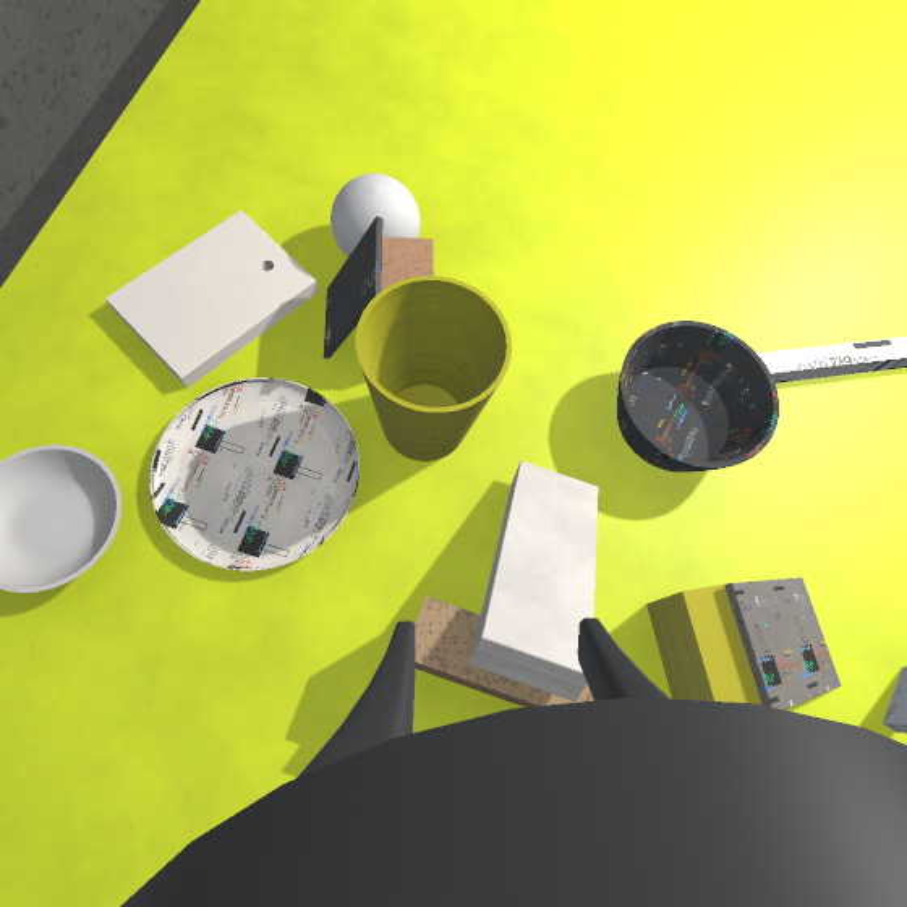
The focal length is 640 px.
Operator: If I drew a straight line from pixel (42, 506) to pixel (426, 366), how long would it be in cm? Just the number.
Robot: 26.6
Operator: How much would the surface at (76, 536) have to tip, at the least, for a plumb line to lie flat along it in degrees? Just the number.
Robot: 89
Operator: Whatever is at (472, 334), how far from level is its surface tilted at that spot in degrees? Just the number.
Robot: 83
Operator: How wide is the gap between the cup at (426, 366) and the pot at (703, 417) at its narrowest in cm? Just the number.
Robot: 9.4
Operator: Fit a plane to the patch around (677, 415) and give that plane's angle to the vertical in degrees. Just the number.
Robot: 90
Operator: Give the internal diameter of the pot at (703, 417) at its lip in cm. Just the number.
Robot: 10.4
